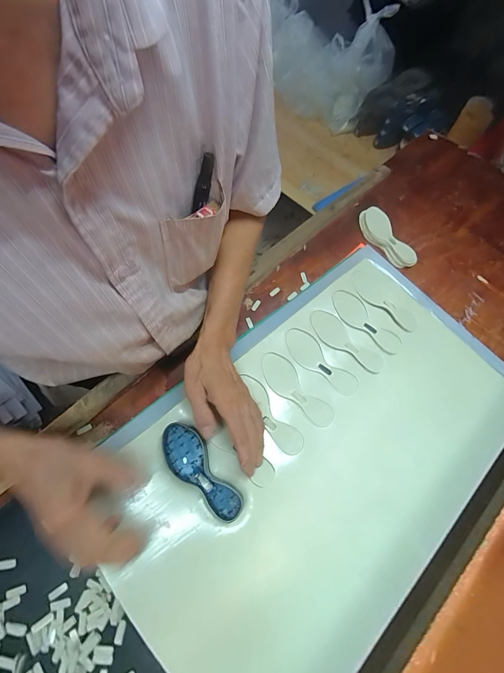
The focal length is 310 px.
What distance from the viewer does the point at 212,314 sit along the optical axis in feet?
1.368

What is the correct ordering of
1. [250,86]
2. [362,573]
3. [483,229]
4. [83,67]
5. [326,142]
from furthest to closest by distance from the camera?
[326,142] → [483,229] → [362,573] → [250,86] → [83,67]

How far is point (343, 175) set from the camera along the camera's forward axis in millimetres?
1049

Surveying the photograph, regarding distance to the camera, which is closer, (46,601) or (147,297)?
(147,297)

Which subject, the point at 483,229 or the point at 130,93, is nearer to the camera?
the point at 130,93

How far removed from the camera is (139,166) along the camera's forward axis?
0.230 metres

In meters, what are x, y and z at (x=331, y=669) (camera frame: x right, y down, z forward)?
(0.086, 0.361, 0.335)

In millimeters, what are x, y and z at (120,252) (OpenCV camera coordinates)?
(-109, -69, 255)

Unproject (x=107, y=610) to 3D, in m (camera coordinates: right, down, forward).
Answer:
(-0.181, 0.342, 0.385)

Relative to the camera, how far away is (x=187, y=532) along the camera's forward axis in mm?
381

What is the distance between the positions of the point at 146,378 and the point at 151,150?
1.146ft

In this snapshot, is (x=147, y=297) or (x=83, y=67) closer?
(x=83, y=67)

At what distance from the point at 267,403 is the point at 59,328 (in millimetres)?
281

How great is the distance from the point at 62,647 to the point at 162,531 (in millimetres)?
178

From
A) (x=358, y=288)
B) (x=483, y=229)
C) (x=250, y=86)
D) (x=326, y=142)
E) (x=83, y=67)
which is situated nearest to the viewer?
(x=83, y=67)

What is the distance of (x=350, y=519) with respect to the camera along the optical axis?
392 mm

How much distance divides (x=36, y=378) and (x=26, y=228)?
25.3cm

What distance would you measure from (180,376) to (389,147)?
1.028 m

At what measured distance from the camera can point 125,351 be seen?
322 mm

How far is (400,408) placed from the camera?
1.495ft

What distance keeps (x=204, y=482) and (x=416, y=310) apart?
416 mm

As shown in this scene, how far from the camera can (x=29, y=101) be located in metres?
0.159

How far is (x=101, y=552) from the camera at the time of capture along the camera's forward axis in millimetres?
300
